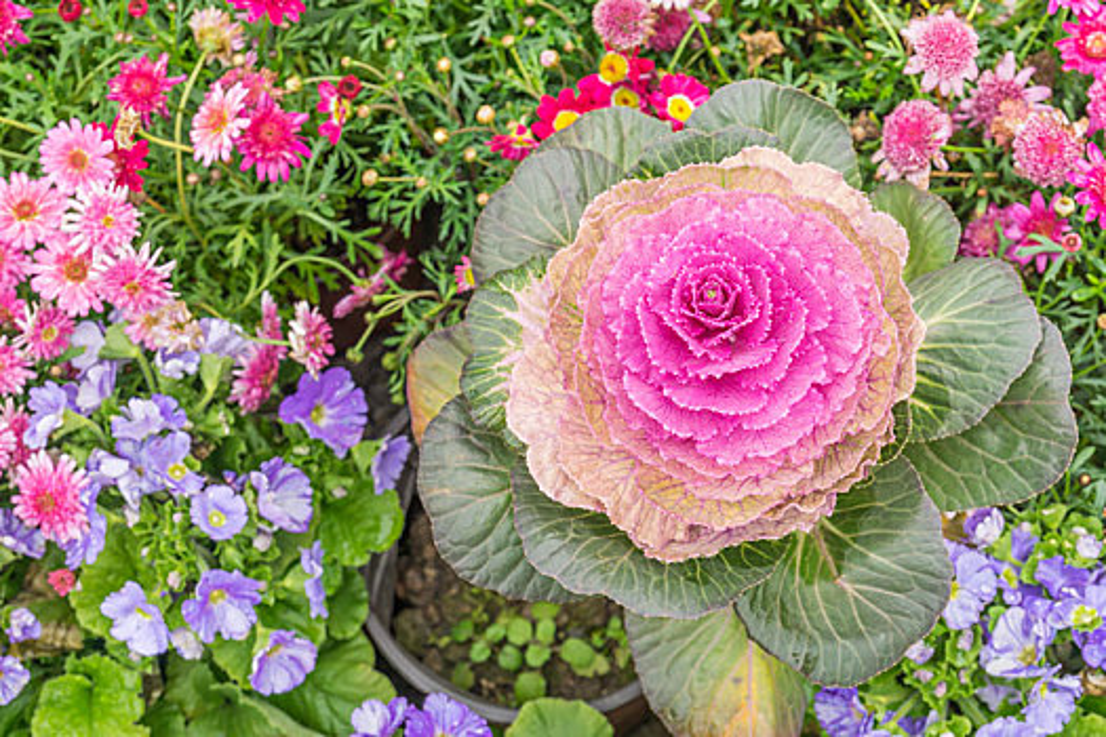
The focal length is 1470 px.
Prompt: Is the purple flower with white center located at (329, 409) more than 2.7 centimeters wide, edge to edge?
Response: Yes

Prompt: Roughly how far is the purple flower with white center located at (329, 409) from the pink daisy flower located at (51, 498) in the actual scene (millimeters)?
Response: 163 millimeters

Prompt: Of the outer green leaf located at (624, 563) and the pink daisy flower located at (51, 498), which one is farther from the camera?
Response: The pink daisy flower

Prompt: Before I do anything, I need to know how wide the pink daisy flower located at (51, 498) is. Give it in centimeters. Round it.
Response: 5 centimeters

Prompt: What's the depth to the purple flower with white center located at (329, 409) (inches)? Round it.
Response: 33 inches

